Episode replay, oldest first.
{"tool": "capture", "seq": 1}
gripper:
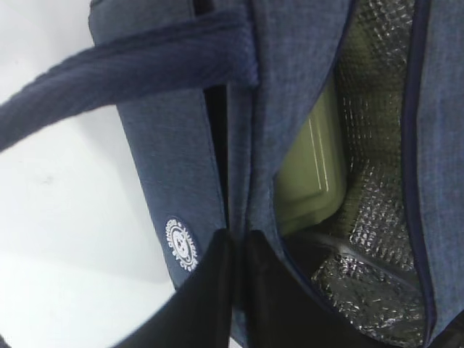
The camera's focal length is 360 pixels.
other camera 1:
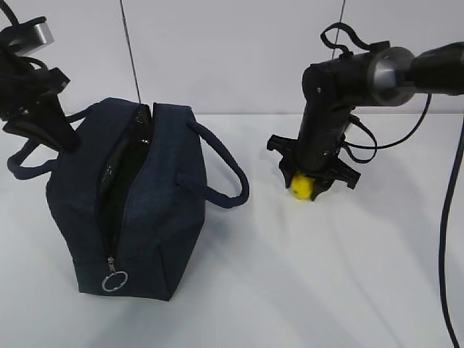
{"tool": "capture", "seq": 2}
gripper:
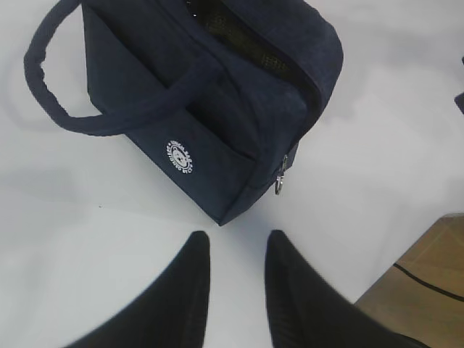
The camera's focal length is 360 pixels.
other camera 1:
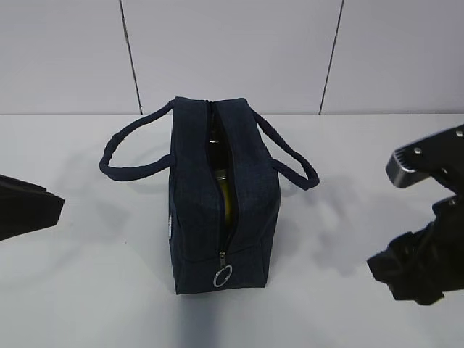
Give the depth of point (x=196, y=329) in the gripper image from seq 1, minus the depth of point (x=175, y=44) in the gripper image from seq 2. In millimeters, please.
-178
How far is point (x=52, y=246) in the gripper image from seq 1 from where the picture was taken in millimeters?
262
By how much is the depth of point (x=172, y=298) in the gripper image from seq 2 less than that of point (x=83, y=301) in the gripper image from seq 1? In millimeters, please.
200
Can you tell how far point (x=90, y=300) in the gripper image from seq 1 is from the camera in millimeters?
280
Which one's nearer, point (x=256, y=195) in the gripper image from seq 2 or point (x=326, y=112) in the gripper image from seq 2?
point (x=256, y=195) in the gripper image from seq 2
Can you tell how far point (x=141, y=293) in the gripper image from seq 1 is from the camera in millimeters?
298
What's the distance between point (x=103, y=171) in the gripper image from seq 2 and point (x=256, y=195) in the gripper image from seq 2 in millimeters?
172
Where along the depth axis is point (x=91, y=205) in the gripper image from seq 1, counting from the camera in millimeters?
269
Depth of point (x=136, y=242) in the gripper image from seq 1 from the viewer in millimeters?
289
